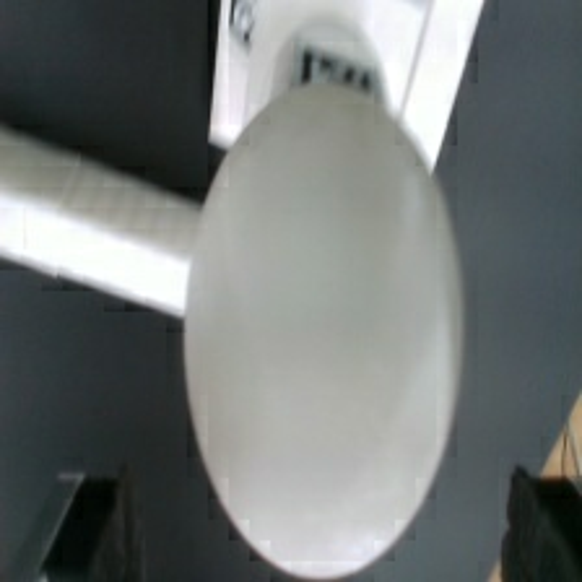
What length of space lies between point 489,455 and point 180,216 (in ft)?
0.869

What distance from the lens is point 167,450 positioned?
32.4 centimetres

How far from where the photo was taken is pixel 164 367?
0.292 m

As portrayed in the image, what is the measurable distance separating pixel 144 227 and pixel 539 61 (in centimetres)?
21.2

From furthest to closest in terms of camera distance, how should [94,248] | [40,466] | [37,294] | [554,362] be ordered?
[40,466]
[554,362]
[37,294]
[94,248]

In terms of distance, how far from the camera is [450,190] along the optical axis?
24.2 centimetres

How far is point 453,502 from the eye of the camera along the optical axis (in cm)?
35.6

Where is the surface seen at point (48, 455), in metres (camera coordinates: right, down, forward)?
(-0.194, 0.075, 0.323)

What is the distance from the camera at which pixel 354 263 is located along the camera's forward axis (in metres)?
0.102

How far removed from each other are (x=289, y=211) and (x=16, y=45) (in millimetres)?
183

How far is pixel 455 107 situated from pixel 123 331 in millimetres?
222

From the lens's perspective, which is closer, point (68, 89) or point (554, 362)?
point (68, 89)

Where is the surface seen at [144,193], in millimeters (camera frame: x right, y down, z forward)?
(-81, -28, 220)

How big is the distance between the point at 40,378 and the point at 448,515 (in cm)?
33.2

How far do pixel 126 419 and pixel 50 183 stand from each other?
134mm

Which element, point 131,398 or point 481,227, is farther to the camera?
point 131,398

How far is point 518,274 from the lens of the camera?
0.874 ft

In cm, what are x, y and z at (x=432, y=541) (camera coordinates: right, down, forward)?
(12.6, 13.2, 37.7)

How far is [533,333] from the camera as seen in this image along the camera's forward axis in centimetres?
28.6

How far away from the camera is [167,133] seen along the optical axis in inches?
8.91

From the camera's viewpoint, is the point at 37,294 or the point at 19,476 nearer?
the point at 37,294

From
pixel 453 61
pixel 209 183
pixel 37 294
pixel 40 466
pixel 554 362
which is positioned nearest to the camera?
pixel 453 61

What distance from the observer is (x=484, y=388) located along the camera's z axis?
30.4 centimetres
